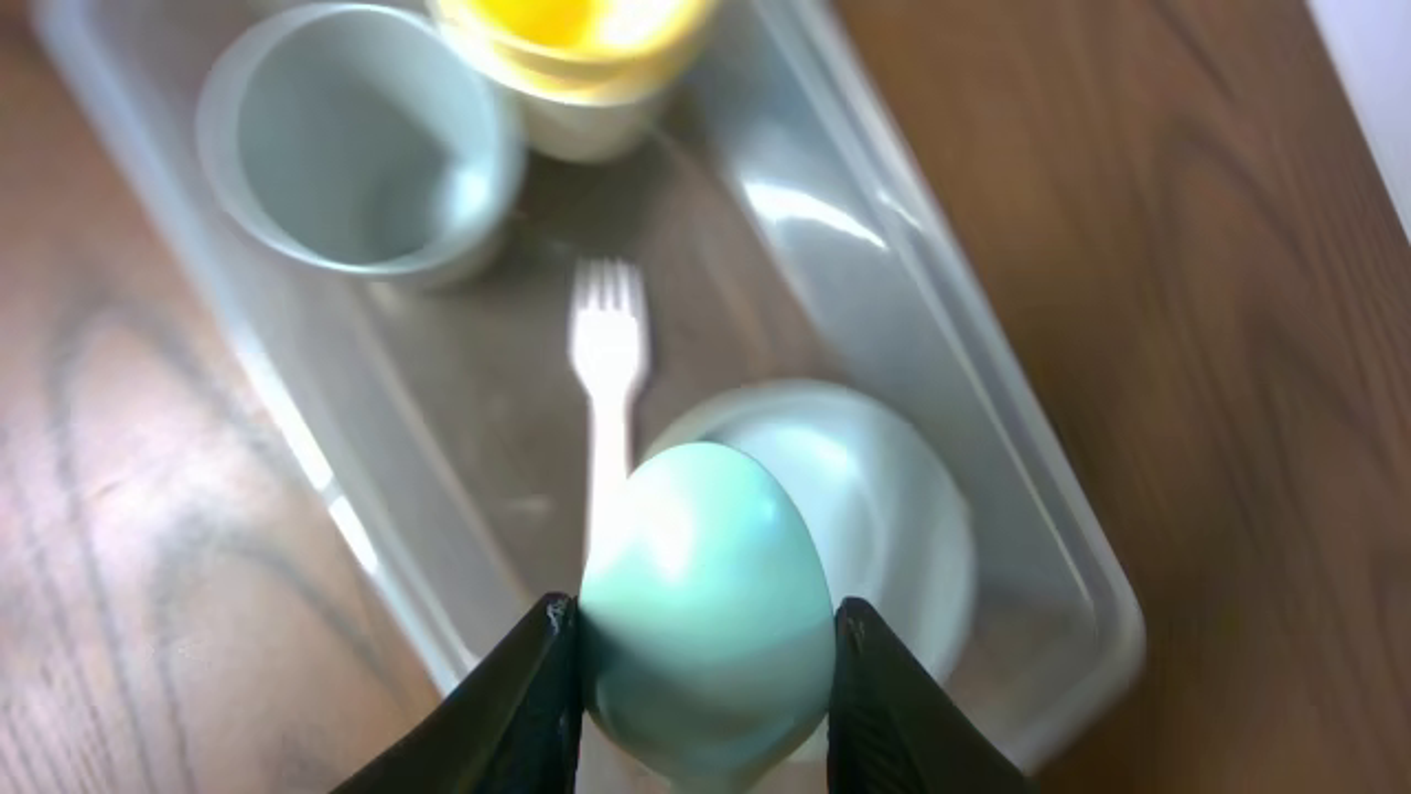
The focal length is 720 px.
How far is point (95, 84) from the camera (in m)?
0.265
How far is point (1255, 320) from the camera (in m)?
0.349
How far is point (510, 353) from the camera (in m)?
0.286
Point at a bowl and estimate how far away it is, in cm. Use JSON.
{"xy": [360, 146], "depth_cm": 23.7}
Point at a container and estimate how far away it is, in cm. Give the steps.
Position in the image: (766, 208)
Edges: (332, 510), (908, 160)
Size in pixels = √((908 - 332)² + (510 - 160)²) = 674 px
Real size ≈ 28.2 cm
Distance from the camera = focal length × real size / size in pixels = 720 × 28.2 / 674 = 30.1 cm
